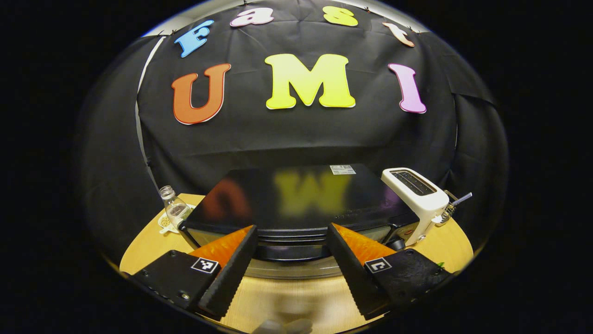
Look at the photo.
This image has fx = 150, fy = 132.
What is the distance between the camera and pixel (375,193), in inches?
7.6in
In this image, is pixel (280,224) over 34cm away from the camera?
no
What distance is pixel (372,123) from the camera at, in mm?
497mm
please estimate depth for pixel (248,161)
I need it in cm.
54.8cm
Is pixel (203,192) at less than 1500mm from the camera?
yes
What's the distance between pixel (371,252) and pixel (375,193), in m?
0.132m
